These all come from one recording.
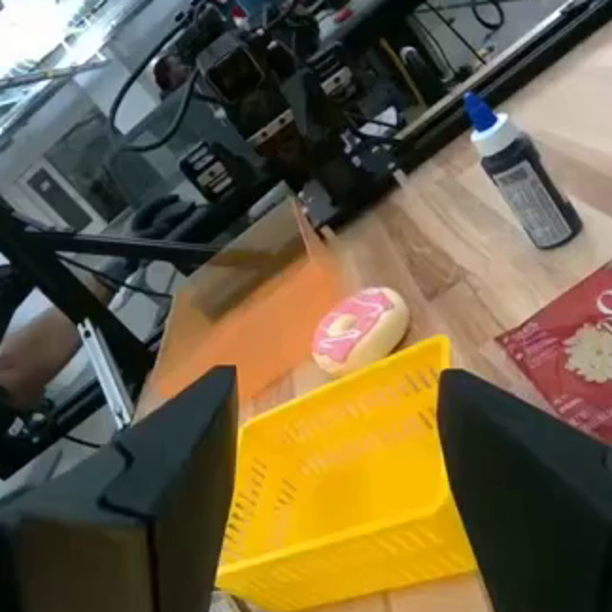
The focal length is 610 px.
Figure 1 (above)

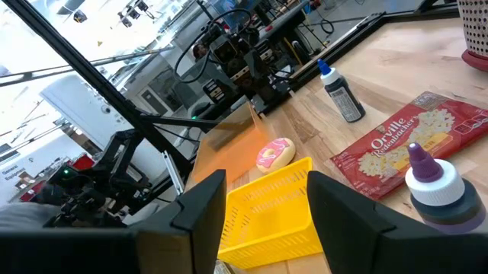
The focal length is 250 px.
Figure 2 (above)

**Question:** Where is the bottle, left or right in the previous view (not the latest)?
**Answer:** right

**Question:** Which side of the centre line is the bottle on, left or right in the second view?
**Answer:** right

